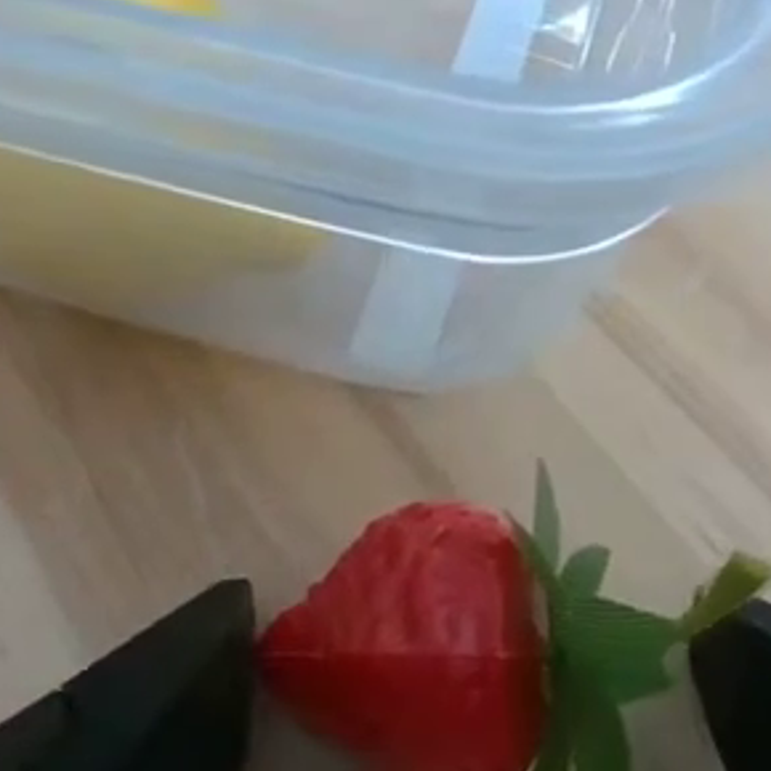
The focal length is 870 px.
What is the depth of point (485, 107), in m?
0.061
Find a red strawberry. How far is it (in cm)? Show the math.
Pixel: (405, 652)
Edge pixels: (341, 558), (535, 751)
Apparent size = sqrt((535 - 341)**2 + (751 - 558)**2) = 274 px
Real size ~ 2.8 cm
Distance = focal length * real size / apparent size = 870 * 2.8 / 274 = 8.9 cm
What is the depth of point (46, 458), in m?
0.123
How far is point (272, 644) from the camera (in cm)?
9.6
